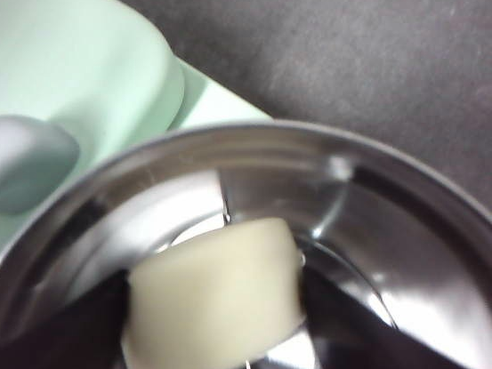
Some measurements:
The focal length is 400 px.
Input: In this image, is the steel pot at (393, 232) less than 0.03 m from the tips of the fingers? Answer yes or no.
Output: no
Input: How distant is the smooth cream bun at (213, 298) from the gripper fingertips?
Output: approx. 16 mm
